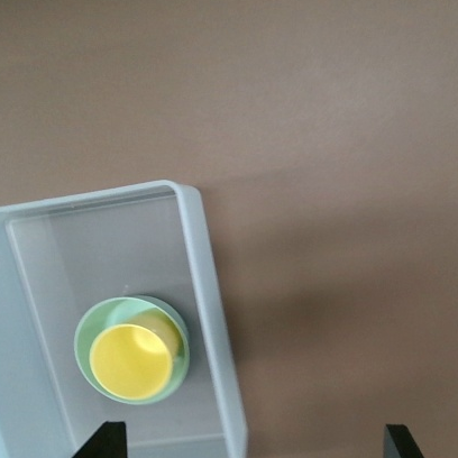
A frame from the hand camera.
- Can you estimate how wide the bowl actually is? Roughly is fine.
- I'd say 12 cm.
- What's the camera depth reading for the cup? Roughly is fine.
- Its depth is about 43 cm.
